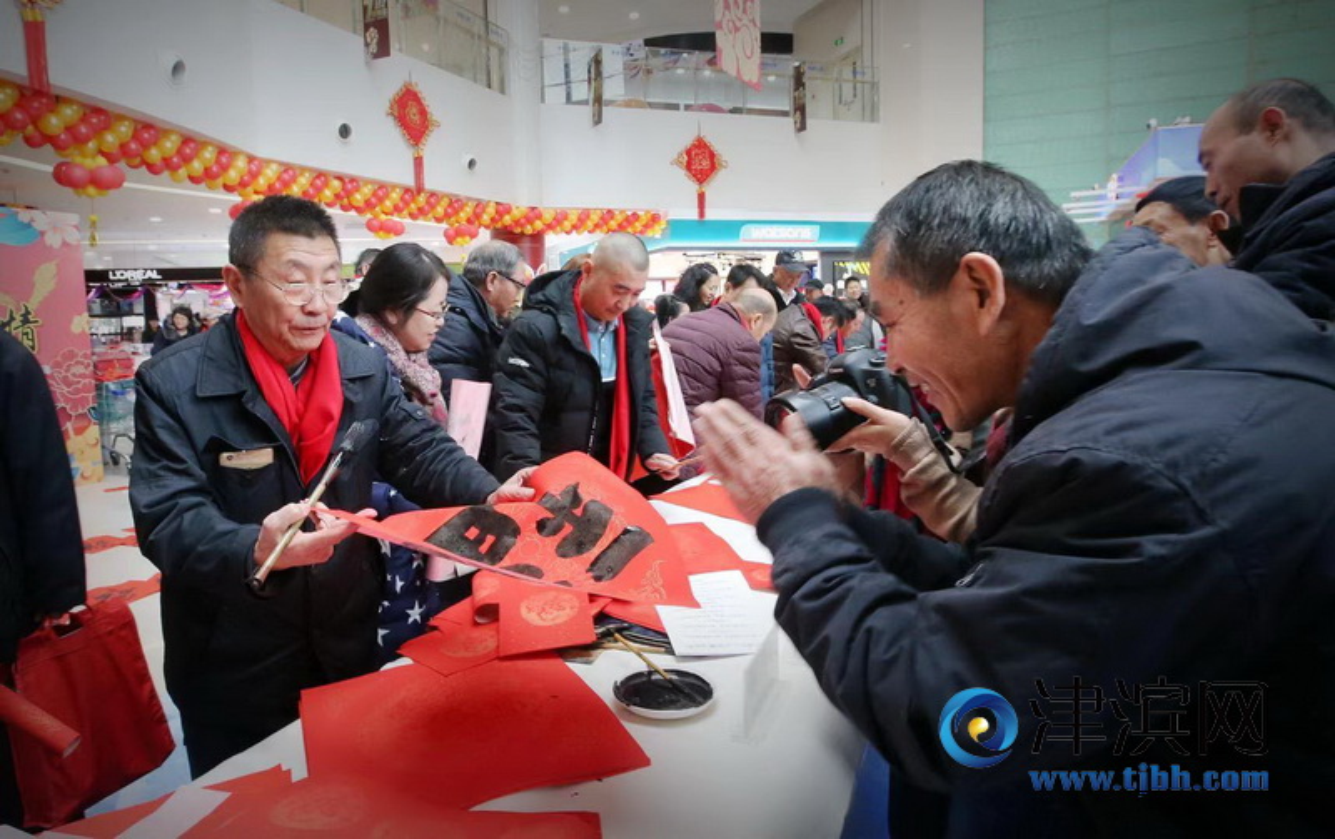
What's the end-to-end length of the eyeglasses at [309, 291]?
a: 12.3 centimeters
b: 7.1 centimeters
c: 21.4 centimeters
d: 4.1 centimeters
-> a: 12.3 centimeters
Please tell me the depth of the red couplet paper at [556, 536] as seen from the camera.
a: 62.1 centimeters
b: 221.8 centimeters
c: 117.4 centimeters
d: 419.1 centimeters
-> c: 117.4 centimeters
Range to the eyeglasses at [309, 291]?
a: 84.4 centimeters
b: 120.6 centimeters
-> b: 120.6 centimeters
